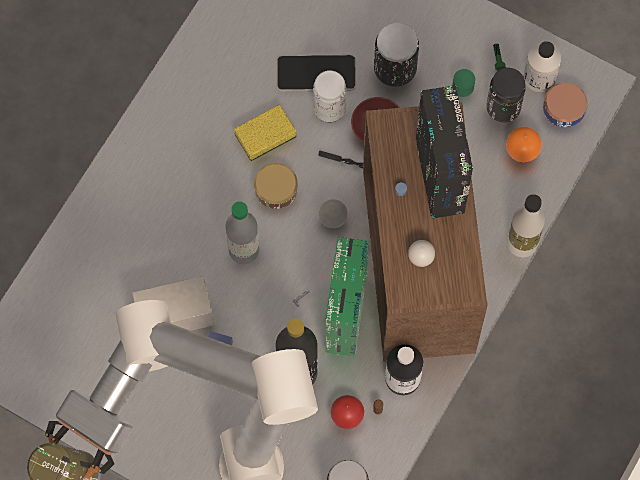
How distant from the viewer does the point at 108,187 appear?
163.38 inches

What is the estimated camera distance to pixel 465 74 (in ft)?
13.729

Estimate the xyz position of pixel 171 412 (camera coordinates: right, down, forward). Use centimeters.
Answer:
(-28.1, 32.6, 400.2)

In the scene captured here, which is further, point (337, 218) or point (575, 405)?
point (575, 405)

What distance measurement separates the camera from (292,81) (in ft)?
13.825

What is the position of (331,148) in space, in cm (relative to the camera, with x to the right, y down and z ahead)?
(2.3, -18.1, 417.6)

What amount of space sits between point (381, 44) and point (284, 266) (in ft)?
1.541

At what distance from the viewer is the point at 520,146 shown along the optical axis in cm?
411.2

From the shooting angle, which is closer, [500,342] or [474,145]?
[474,145]

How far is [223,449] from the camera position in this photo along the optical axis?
3.873m

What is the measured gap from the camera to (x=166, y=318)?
142.74 inches

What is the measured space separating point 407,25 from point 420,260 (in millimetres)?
596

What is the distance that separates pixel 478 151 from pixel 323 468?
0.707 metres

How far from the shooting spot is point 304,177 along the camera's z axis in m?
4.156

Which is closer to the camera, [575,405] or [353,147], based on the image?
[353,147]

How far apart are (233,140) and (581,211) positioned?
1.145m

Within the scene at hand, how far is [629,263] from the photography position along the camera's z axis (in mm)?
4959
